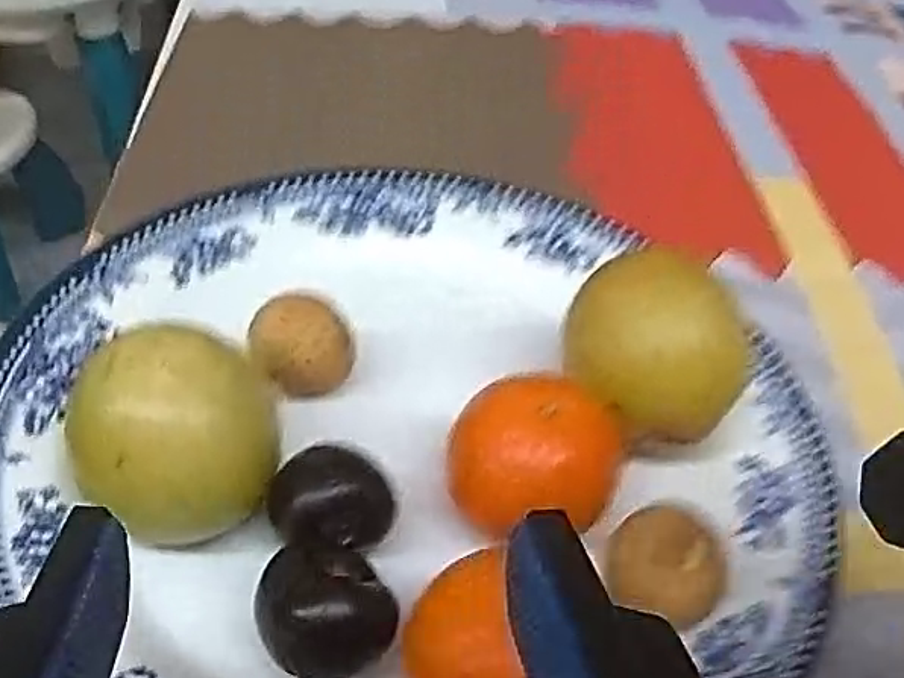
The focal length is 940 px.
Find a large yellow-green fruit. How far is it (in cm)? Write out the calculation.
Location: (172, 423)
Edge pixels: (171, 323), (171, 545)
Size in pixels = 545 - 323 = 222 px
Physical size ≈ 4.8 cm
Depth = focal length · physical size / size in pixels = 940 · 4.8 / 222 = 20.3 cm
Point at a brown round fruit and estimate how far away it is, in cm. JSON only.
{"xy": [660, 552], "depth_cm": 18.0}
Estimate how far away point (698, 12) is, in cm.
44.3
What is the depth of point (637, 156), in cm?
33.7
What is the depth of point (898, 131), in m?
0.36
